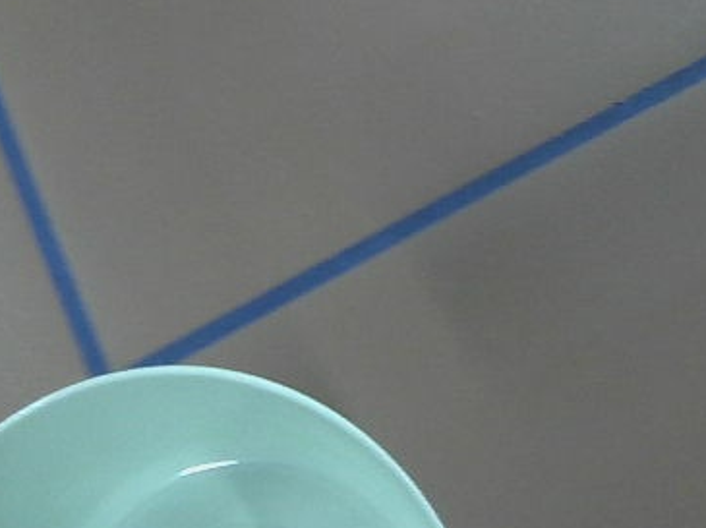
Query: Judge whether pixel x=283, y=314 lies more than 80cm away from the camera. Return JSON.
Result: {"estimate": false}
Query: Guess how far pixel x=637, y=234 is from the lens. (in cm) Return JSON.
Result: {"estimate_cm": 39}
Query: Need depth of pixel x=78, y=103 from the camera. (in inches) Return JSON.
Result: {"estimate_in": 19}
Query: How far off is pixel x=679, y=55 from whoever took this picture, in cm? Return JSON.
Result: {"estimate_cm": 40}
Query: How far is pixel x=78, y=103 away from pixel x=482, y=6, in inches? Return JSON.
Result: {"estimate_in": 9}
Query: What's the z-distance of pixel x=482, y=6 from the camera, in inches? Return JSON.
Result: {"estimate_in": 17}
